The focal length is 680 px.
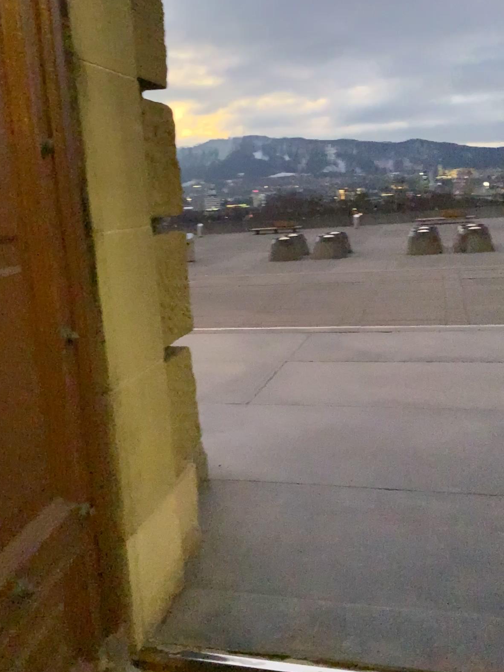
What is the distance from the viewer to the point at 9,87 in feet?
5.34

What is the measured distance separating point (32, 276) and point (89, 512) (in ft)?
2.42

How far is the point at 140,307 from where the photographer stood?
2410mm

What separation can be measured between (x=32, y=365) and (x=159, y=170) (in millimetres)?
1139

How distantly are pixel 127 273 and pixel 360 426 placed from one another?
258 centimetres

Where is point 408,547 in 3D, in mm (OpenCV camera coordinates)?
(675, 911, 2957)

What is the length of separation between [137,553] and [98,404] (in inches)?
24.2

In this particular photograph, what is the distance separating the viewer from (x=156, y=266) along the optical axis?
255 centimetres

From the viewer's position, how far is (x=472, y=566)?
278 cm

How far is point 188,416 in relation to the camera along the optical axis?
2.97m

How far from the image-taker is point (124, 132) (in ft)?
7.38

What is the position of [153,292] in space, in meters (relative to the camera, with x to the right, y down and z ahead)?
(-0.37, -0.16, 2.53)

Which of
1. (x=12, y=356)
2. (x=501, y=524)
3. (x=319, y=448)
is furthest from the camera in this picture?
(x=319, y=448)

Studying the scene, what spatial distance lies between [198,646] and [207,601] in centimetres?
29

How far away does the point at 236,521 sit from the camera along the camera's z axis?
3308mm

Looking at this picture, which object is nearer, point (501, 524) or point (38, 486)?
point (38, 486)

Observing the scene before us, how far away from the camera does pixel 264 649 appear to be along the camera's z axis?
2.33m

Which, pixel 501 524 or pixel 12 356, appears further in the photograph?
pixel 501 524

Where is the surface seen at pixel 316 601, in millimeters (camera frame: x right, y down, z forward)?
(242, 1005, 2599)

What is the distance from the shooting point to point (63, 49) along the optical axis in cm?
188

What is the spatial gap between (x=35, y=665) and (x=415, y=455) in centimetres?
271

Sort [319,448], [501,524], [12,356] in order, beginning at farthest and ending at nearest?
[319,448]
[501,524]
[12,356]
